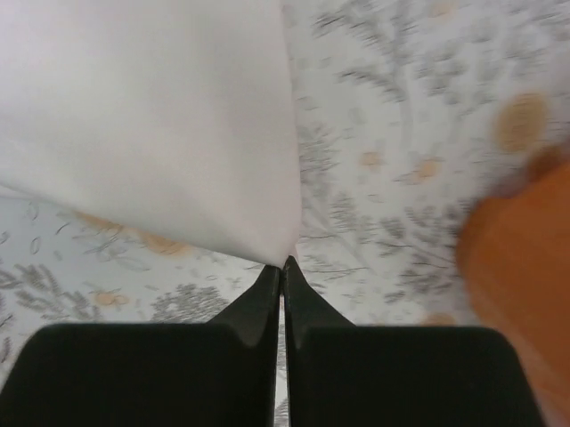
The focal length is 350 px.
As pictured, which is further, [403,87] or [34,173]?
[403,87]

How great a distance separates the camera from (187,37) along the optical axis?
0.159m

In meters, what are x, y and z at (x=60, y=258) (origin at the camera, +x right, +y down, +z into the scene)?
(-0.144, 0.026, 0.222)

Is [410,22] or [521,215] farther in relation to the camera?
[521,215]

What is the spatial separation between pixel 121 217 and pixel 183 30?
0.109m

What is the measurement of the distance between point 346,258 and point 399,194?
0.195 ft

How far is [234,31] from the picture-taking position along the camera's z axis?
6.45 inches

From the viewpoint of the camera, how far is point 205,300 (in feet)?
0.837

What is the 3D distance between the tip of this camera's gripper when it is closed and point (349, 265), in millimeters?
122

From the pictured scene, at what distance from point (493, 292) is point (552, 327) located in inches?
1.71

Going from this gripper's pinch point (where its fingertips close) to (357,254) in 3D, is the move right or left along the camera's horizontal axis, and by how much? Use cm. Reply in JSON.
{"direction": "right", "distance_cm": 5.4}

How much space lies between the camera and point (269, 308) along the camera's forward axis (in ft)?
0.292

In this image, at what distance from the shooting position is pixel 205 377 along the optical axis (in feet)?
0.102

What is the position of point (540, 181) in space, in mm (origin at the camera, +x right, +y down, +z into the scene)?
(163, -23, 221)

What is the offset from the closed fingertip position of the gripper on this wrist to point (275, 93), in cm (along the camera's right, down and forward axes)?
(-0.4, -8.4, 3.4)

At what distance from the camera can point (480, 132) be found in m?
0.225

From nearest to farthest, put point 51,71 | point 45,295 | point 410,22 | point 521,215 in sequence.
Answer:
point 51,71 → point 410,22 → point 521,215 → point 45,295

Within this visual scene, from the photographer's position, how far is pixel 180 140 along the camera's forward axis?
18.1 cm

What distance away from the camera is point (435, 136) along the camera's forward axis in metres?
0.222

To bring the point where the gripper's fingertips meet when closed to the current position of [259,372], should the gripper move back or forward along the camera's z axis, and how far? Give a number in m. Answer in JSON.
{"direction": "back", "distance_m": 0.099}

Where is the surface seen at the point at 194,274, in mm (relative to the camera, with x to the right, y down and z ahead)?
(-63, 40, 243)

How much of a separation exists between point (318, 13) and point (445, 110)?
9.8 centimetres

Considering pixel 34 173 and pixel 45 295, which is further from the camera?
pixel 45 295

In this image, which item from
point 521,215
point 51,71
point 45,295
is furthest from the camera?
point 45,295

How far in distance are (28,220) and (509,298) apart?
28.7 centimetres

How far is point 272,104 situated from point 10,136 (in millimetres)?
132

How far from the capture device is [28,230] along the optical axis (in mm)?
210
